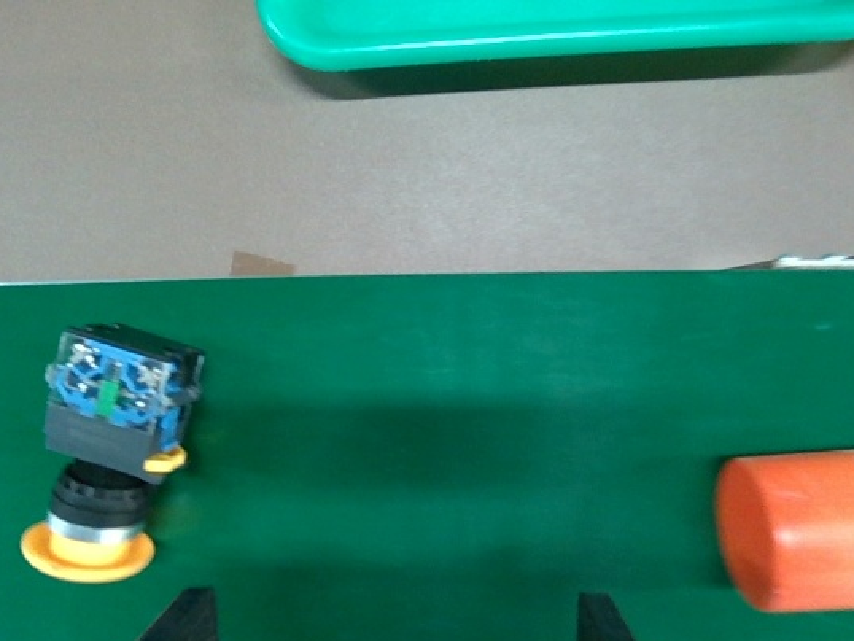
hand-frame displacement to the belt at (x=439, y=493):
Right by 1.0 centimeters, up by 1.7 centimeters, forward by 4.9 centimeters
distance from fingertips to the orange cylinder at (x=837, y=533):
12.5 centimeters
